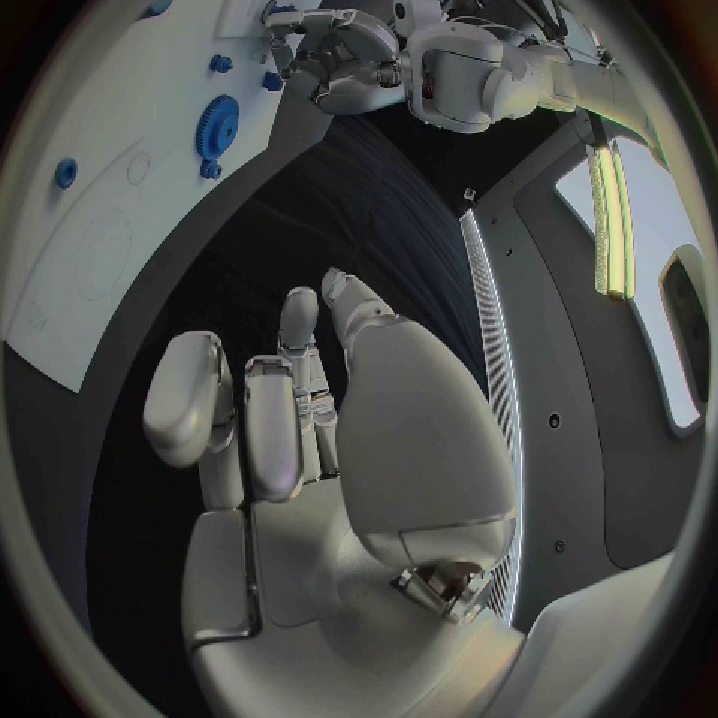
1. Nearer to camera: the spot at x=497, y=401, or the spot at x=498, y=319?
the spot at x=497, y=401
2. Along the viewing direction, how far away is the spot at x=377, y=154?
approximately 4.8 ft
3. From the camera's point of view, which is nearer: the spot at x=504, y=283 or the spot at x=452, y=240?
the spot at x=504, y=283
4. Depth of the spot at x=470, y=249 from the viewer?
approximately 6.8 ft
